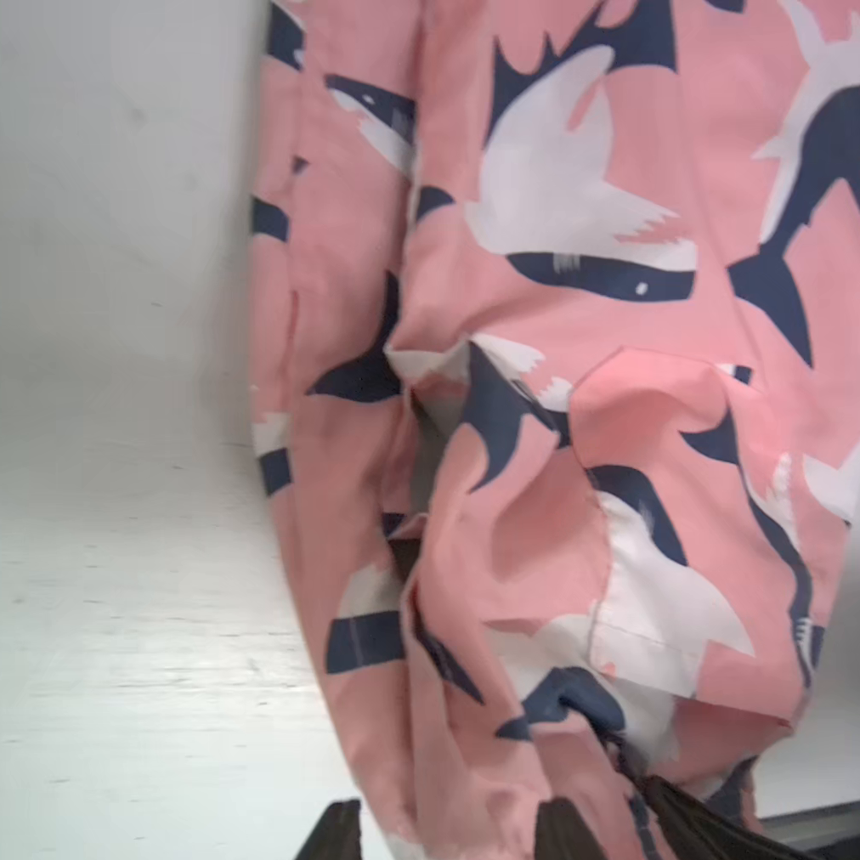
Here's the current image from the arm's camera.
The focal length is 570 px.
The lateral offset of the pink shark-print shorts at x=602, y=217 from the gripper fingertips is five centimetres to the right.
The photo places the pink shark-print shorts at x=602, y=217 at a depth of twenty-one centimetres.
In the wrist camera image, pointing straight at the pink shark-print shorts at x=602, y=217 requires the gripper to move up.
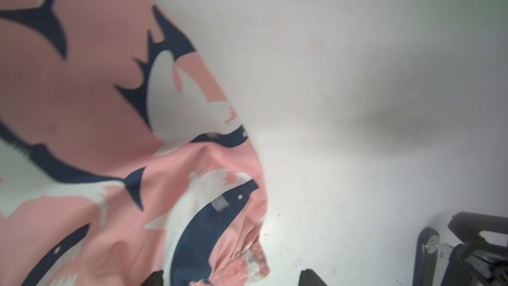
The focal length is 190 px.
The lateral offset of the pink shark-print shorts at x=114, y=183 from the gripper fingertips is eleven centimetres to the left.
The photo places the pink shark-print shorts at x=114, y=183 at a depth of seventeen centimetres.
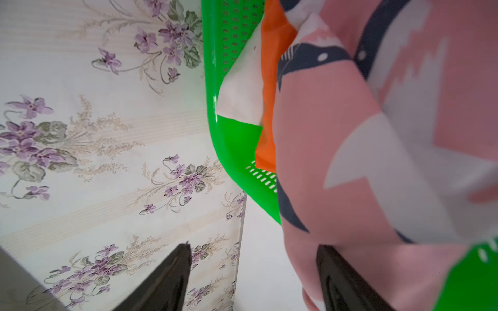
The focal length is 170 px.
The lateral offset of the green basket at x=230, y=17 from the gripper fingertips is two centimetres to the left.
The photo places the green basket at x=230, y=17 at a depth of eighteen centimetres.
